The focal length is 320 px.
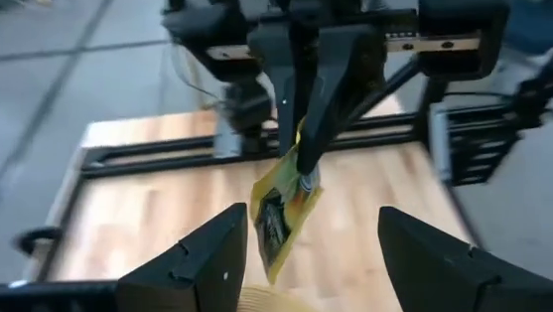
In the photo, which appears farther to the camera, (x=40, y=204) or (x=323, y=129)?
(x=40, y=204)

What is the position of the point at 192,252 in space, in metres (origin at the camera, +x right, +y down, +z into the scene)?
(-0.019, 0.021, 0.071)

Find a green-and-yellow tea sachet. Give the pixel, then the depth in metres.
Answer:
(283,215), 0.166 metres

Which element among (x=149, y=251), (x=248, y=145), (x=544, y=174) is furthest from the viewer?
(x=544, y=174)

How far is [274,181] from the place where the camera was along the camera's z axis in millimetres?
158

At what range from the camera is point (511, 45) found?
1839mm

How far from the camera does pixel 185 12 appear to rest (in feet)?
0.745

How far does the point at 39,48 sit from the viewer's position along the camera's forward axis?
2.843 m

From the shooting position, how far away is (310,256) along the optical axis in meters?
0.540

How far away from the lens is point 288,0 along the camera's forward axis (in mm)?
195

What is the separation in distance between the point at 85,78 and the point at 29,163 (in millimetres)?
852

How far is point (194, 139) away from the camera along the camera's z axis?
72.8cm

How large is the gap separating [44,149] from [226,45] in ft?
7.491

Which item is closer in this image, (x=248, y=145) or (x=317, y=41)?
(x=317, y=41)

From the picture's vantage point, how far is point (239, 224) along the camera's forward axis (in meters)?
0.092

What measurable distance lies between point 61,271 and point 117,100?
1984mm

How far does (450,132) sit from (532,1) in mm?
2051

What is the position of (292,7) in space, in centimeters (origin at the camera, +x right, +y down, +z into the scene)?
(1.0, -8.8, 19.2)
